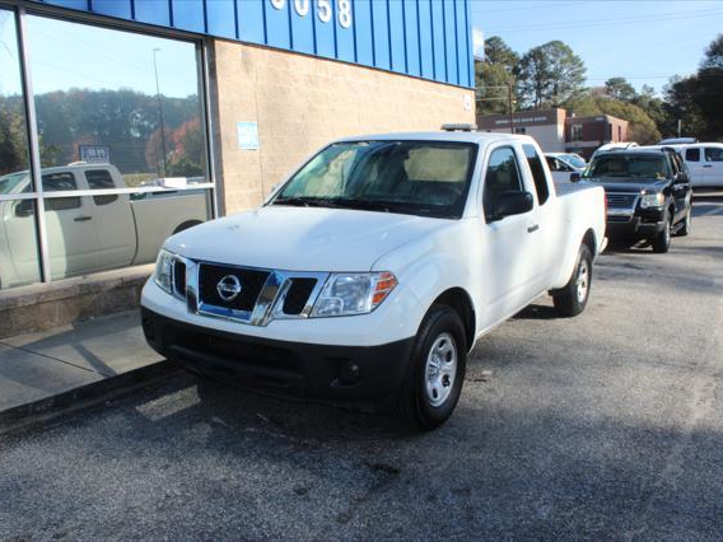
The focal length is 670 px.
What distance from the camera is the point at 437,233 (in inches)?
162

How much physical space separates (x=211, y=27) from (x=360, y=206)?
478 cm

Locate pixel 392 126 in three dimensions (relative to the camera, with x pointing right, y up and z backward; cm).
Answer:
(57, 263, -1225)

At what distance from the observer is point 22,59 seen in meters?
6.65

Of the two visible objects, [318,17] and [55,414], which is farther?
[318,17]

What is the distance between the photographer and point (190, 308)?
3.96m

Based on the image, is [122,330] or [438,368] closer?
[438,368]

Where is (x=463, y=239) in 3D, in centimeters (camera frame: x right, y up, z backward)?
(66, 20, -435)

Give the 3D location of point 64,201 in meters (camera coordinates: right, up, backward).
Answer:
(-3.10, 0.72, -7.08)

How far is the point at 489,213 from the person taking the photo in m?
4.74

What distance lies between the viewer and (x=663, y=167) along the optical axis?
1258 centimetres

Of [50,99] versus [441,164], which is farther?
[50,99]

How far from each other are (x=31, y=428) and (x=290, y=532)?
222cm

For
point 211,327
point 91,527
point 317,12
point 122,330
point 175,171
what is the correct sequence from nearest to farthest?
point 91,527 < point 211,327 < point 122,330 < point 175,171 < point 317,12

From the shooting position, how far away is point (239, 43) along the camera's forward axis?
8.80 metres

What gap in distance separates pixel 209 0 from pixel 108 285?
3810 millimetres

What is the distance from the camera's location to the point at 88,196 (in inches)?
288

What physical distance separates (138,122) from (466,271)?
209 inches

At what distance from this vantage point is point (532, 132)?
73.0 meters

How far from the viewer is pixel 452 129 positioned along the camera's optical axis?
244 inches

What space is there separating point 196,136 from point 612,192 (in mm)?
7150

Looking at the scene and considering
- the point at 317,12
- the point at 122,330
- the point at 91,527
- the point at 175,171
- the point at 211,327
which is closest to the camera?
the point at 91,527

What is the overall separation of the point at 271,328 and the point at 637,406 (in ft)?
8.80
